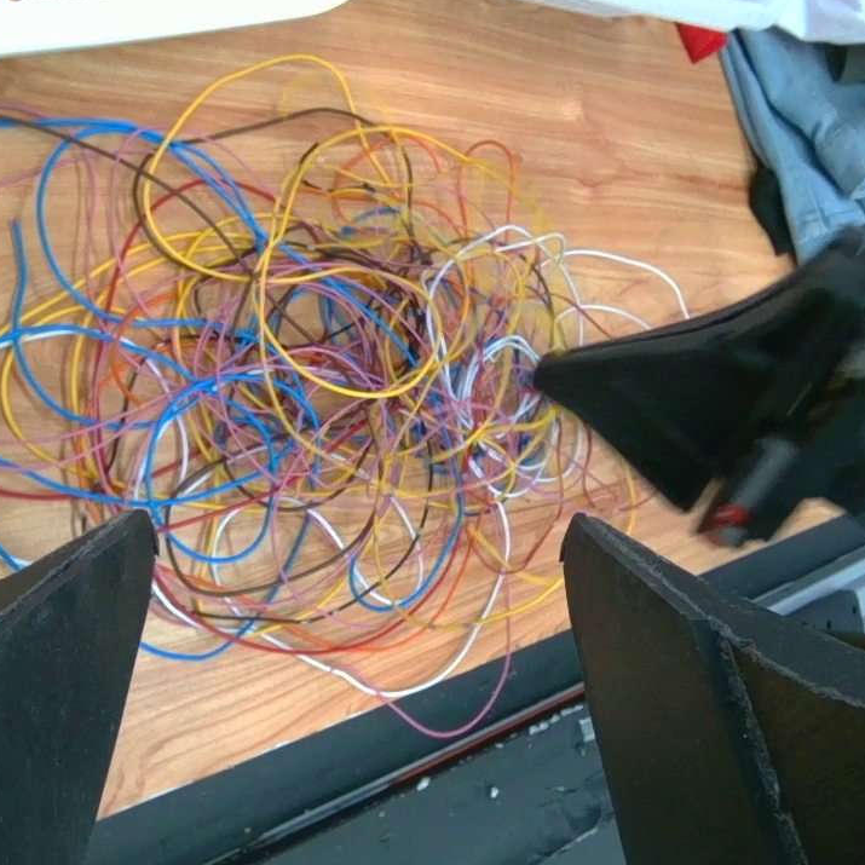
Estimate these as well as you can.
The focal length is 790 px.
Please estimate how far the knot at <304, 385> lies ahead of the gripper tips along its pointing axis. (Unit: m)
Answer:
0.151 m from the fingertips.
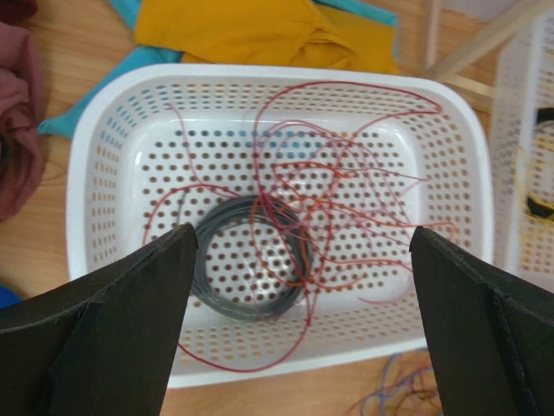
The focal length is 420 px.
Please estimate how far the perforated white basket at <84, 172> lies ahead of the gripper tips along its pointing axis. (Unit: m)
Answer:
0.112 m from the fingertips.
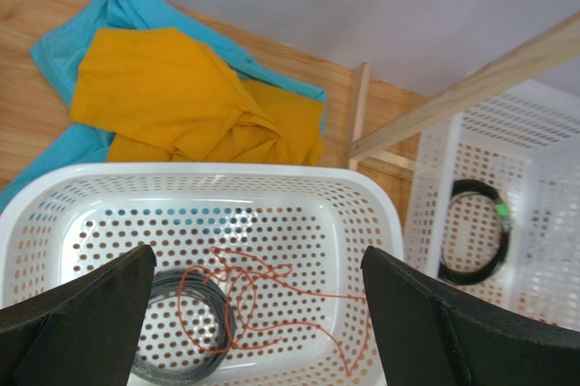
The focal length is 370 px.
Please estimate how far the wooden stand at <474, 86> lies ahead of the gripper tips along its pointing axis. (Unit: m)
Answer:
0.189 m from the fingertips.
